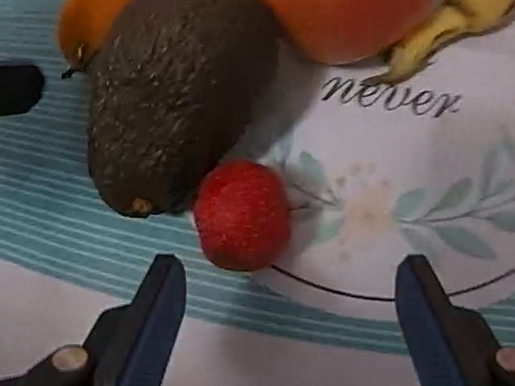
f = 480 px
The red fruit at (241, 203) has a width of 28 mm.
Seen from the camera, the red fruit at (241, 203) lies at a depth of 137 mm.
